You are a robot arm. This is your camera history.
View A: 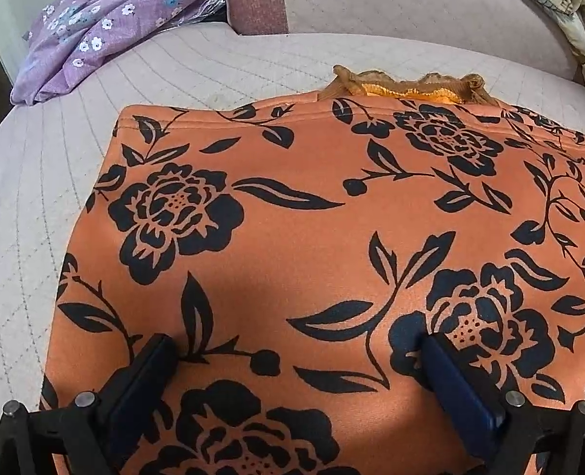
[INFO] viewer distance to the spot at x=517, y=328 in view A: 94 millimetres
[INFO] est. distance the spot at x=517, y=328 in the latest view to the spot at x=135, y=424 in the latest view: 146 millimetres
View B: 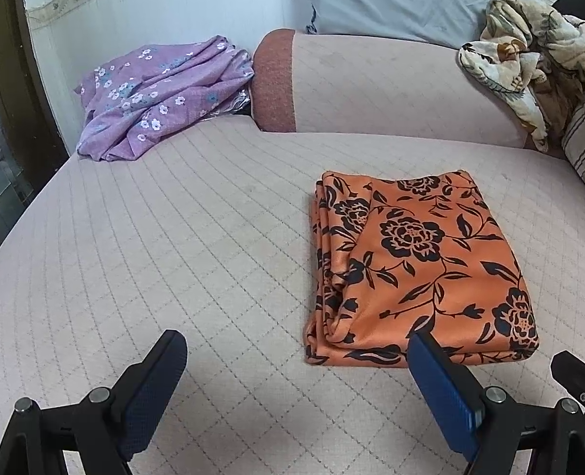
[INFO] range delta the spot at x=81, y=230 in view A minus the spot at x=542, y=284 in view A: 30 millimetres
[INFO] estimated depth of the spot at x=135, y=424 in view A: 67 millimetres
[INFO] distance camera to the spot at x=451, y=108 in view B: 576 millimetres
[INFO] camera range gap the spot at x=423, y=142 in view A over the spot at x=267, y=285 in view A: 51 millimetres
